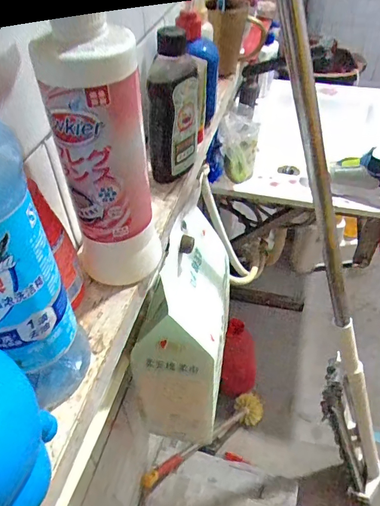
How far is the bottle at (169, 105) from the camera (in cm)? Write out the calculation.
Edge pixels: (173, 26), (172, 181)
True size ≈ 15.7 cm
Apparent size = √((173 - 172)² + (181 - 26)²) = 155 px
Focal length ≈ 400 px
Depth = focal length · true size / apparent size = 400 · 15.7 / 155 = 40.5 cm
